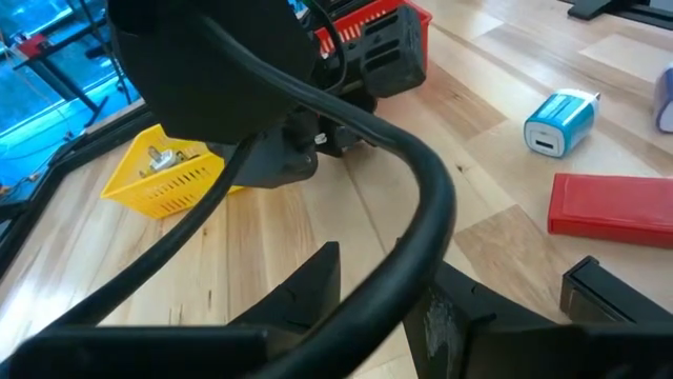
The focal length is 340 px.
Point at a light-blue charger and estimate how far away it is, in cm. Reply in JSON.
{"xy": [559, 124], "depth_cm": 20.8}
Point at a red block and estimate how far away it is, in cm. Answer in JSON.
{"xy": [615, 208], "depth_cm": 17.3}
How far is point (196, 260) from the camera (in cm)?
29.9
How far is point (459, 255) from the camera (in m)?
0.21
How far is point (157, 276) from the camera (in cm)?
30.6
